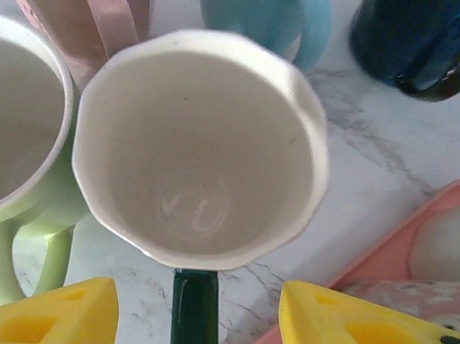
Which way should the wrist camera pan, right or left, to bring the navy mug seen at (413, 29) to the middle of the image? Right.
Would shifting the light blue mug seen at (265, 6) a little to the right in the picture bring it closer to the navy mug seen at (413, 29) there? Yes.
